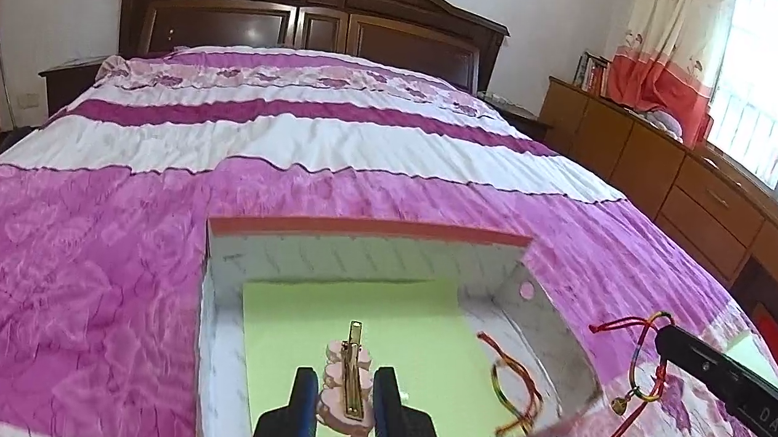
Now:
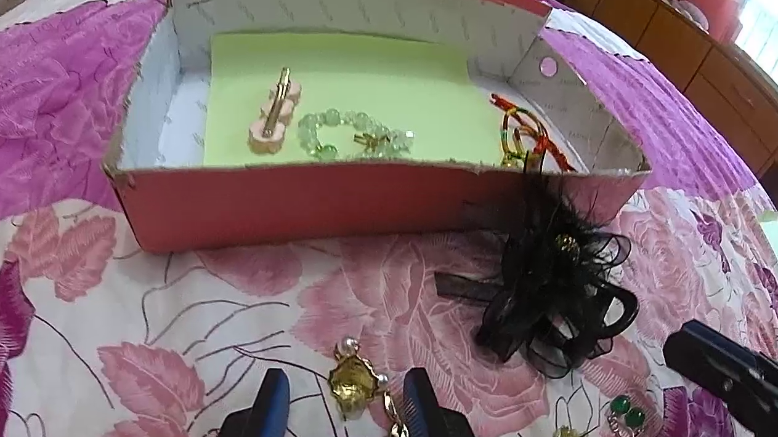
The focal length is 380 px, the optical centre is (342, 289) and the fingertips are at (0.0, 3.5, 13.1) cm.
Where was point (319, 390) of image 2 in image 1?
out of view
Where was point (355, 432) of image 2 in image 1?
out of view
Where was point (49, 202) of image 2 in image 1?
out of view
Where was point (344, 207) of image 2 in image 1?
out of view
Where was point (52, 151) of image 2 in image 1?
[109, 375]
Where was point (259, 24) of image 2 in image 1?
[284, 274]
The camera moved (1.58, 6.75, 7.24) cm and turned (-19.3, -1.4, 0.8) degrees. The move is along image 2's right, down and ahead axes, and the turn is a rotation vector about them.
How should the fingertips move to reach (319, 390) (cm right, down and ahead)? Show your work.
Same point in image 1: out of view, so can't triangulate
Depth ≈ 12.7 cm
Right of the camera = (x - centre x) * depth / focal length = (319 - 342) * 12.7 / 380 = -0.8 cm
Down from the camera = (y - centre y) * depth / focal length = (390 - 289) * 12.7 / 380 = 3.4 cm
Offset = (right, down, depth) - fingertips = (-0.8, 3.4, 12.7) - (0.0, 3.5, 13.1) = (-0.8, -0.1, -0.4) cm
Is that point where the fingertips would close? yes
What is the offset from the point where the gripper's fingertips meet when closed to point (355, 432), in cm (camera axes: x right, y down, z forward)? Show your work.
Same point in image 1: out of view, so can't triangulate
Depth ≈ 12.1 cm
Right of the camera ≈ 0.4 cm
Down from the camera ≈ 4.8 cm
Offset = (right, down, depth) - fingertips = (0.4, 4.8, 12.1) - (0.0, 3.5, 13.1) = (0.4, 1.3, -1.0) cm
Is that point where the fingertips would close? maybe
